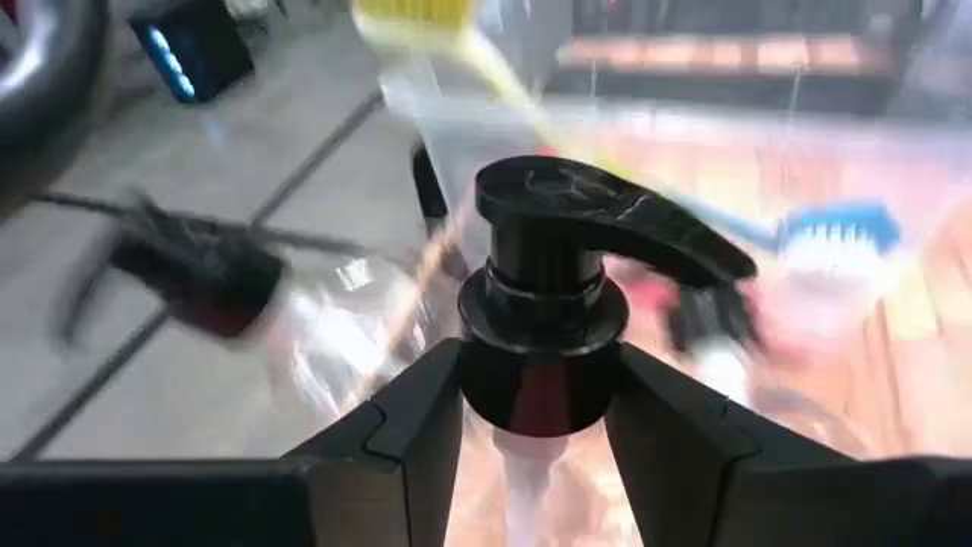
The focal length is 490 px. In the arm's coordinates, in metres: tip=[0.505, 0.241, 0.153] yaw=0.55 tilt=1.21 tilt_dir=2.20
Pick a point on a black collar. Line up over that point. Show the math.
Black collar: pixel (535, 379)
Going straight down, the gripper lands at: (534, 363)
Gap right in the image ≈ 0.001 m
Gap up in the image ≈ -0.018 m
Image right, in the arm's axes = (cos(yaw), sin(yaw)) = (cos(0.55), sin(0.55)) = (0.853, 0.523)
Image up, in the arm's axes = (-sin(yaw), cos(yaw)) = (-0.523, 0.853)
Move = gap right · image right + gap up · image up = 0.001 · (0.853, 0.523) + (-0.018) · (-0.523, 0.853) = (0.010, -0.015) m
New position = tip + move = (0.505, 0.241) + (0.010, -0.015) = (0.515, 0.226) m
Length of the move = √(0.010² + (-0.015)²) = 0.018 m
Lined up before the move (within 0.02 m)? 0.018 < 0.02, so yes
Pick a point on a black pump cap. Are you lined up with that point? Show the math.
Black pump cap: pixel (599, 221)
Going straight down, the gripper lands at: (534, 363)
Gap right in the image ≈ 0.016 m
Gap up in the image ≈ -0.009 m (measured in the arm's xy plane; from this camera angle, the point appears above the landing spot)
Image right, in the arm's axes = (cos(yaw), sin(yaw)) = (cos(0.55), sin(0.55)) = (0.853, 0.523)
Image up, in the arm's axes = (-sin(yaw), cos(yaw)) = (-0.523, 0.853)
Move = gap right · image right + gap up · image up = 0.016 · (0.853, 0.523) + (-0.009) · (-0.523, 0.853) = (0.018, 0.001) m
New position = tip + move = (0.505, 0.241) + (0.018, 0.001) = (0.523, 0.242) m
Length of the move = √(0.018² + 0.001²) = 0.018 m
Lined up (within 0.02 m)? 0.018 < 0.02, so yes
